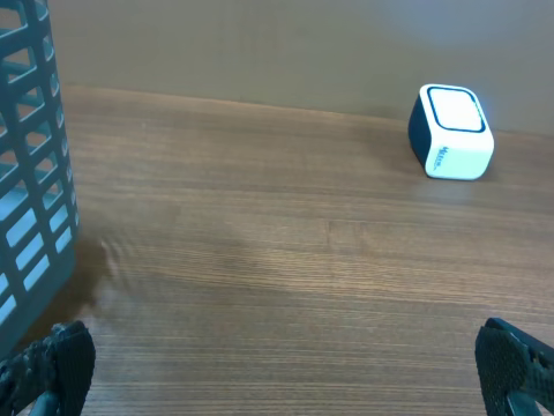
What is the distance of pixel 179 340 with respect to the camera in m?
0.29

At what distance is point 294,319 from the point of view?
12.42 inches

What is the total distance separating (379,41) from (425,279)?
375mm

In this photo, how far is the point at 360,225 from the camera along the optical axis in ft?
1.36

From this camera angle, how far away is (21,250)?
0.24 m

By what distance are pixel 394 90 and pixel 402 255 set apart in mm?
333

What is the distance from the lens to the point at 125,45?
57.1 cm

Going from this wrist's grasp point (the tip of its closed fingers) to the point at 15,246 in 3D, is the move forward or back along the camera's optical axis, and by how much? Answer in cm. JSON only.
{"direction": "forward", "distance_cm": 13.9}

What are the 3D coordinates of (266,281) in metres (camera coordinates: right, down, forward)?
(-0.010, 0.067, 0.344)

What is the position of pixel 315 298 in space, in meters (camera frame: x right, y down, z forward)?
(0.035, 0.081, 0.334)

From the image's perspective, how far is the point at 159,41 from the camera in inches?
22.27

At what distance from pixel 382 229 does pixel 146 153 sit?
30.6 cm

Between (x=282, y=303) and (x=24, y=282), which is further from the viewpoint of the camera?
(x=282, y=303)

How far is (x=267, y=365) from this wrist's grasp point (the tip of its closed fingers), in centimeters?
20.6

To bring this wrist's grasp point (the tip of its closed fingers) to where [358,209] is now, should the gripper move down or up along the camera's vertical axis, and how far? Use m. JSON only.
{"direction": "up", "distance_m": 0.032}

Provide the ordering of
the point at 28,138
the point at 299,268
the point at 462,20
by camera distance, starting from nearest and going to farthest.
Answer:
the point at 28,138
the point at 299,268
the point at 462,20

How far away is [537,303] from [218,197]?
34.4 cm

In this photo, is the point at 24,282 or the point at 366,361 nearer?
the point at 24,282

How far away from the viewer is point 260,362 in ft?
0.93

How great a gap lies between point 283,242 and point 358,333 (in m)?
0.12

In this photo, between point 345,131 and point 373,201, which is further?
point 345,131

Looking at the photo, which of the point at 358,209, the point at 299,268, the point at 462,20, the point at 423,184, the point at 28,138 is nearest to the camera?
the point at 28,138

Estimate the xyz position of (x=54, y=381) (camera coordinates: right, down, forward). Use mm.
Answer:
(-47, 37, 80)

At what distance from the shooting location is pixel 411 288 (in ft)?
1.16

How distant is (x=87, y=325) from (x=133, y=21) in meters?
0.45

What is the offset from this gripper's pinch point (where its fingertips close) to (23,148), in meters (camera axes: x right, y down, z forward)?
(-0.149, -0.069, 0.126)

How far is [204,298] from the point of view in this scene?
0.32 meters
